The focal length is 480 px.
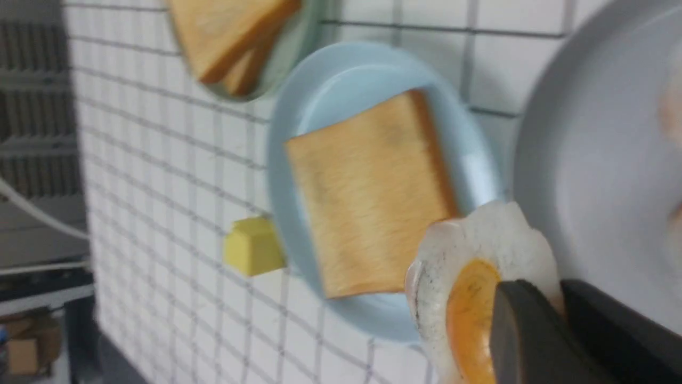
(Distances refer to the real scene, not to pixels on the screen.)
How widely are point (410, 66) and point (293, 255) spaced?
0.163m

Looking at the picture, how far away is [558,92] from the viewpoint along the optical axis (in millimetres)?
214

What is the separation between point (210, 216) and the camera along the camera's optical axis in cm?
46.0

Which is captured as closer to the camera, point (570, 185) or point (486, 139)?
point (570, 185)

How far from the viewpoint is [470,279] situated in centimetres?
14.8

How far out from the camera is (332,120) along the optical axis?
1.057 feet

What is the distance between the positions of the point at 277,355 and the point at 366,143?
0.231 metres

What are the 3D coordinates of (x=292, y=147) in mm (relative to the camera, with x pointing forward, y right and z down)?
(328, -40, -36)

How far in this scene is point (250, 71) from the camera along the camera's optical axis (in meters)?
0.354

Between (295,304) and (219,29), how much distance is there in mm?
214

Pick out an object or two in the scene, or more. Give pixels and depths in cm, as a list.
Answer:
- toast (367, 192): 28.7 cm
- plate (341, 80): 31.0 cm

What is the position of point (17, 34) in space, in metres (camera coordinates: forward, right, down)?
(0.774, -0.535, -0.267)

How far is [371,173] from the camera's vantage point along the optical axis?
282mm

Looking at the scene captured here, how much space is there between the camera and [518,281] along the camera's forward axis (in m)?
0.107

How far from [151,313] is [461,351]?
0.530m

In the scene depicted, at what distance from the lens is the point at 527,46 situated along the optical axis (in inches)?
9.01

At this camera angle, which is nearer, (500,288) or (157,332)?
(500,288)
